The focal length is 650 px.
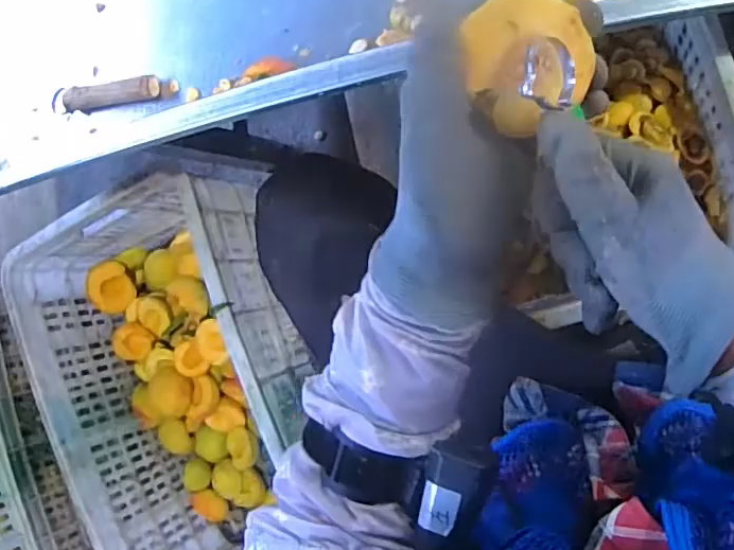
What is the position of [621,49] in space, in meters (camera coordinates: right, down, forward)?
(0.291, -0.261, 0.680)

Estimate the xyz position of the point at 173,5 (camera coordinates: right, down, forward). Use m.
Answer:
(-0.185, -0.237, 0.539)

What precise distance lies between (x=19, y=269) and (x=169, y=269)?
22.7 centimetres

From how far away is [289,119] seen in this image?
3.144 feet

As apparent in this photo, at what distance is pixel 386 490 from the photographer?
333 mm

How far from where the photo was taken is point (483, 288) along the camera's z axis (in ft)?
0.999

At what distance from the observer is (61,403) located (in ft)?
2.606

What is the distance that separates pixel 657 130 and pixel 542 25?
1.426ft

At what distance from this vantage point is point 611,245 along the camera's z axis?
0.258 meters

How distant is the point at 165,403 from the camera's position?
2.891 ft

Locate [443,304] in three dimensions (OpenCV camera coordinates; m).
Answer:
(0.035, 0.014, 0.300)

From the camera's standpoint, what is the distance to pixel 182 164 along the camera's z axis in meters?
0.996

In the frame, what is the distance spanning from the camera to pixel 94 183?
42.02 inches

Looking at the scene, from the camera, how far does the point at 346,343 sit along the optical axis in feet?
1.049

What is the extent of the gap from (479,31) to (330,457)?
0.223m
